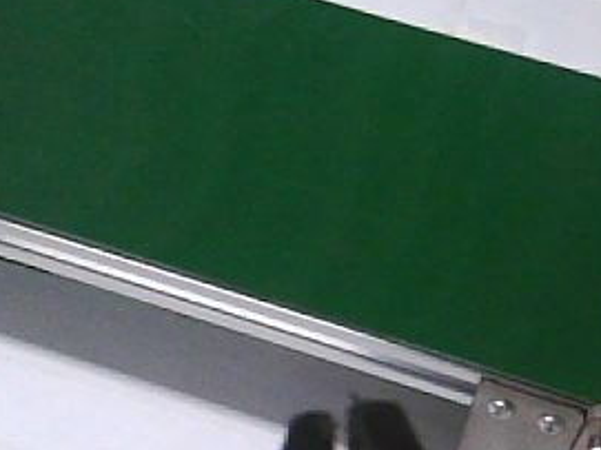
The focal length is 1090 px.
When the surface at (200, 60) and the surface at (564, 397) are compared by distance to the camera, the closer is the surface at (564, 397).
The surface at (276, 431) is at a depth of 15.6 in.
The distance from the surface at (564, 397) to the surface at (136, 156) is 6.5 in.
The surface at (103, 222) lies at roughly 14.2 in from the camera.
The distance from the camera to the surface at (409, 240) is 14.4 in.
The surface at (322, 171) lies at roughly 15.0 in from the camera.
